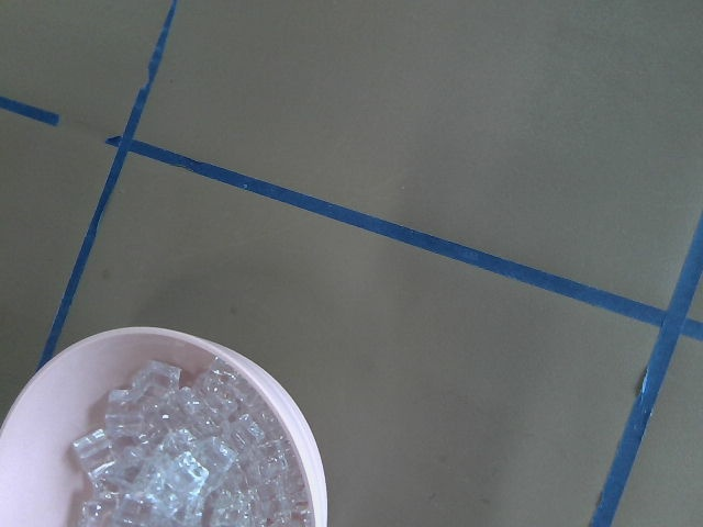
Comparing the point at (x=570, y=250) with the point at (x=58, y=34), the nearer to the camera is the point at (x=570, y=250).
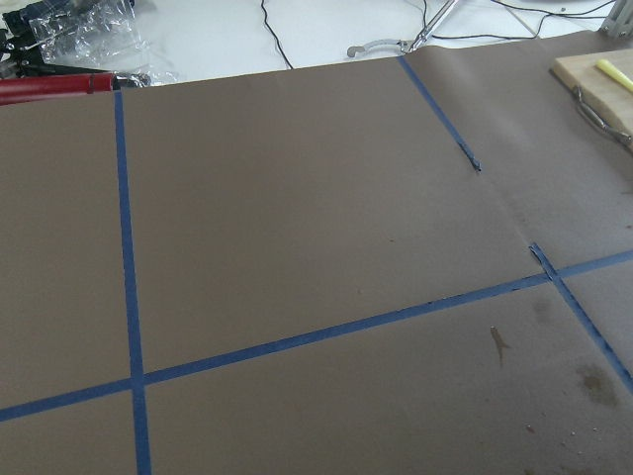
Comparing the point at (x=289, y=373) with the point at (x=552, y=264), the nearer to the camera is the point at (x=289, y=373).
